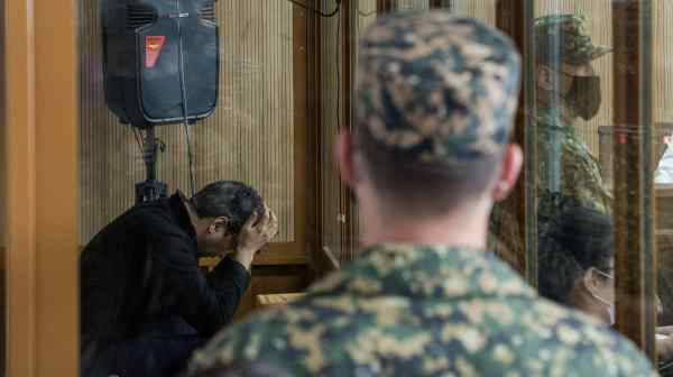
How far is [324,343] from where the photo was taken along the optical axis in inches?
41.0

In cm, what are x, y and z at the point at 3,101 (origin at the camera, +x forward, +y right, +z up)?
(263, -84, 22)

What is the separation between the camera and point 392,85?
1081 millimetres

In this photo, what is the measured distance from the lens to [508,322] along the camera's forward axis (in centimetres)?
106

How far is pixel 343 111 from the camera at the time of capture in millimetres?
2725

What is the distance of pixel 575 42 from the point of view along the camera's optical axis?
7.30 feet

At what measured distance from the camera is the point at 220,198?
2.73 metres

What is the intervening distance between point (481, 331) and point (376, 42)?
0.32 meters

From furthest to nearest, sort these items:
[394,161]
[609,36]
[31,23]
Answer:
[31,23], [609,36], [394,161]

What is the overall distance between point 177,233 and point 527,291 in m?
1.71

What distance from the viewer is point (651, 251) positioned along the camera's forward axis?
2.14 metres

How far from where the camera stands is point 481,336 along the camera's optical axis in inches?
41.1

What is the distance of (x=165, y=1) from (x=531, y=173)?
3.41ft

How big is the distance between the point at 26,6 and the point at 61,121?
11.7 inches

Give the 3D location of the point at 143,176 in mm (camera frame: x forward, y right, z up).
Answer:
(2674, -495, 30)

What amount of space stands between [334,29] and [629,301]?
1.07 metres

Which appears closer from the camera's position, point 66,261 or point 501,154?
point 501,154

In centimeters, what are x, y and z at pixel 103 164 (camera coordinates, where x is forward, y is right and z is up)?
(266, -59, 6)

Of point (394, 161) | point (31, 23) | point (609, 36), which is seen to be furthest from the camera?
point (31, 23)

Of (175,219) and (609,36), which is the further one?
(175,219)

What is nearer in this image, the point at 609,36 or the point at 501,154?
the point at 501,154

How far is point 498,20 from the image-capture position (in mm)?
2338

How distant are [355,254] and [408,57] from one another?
1721 millimetres
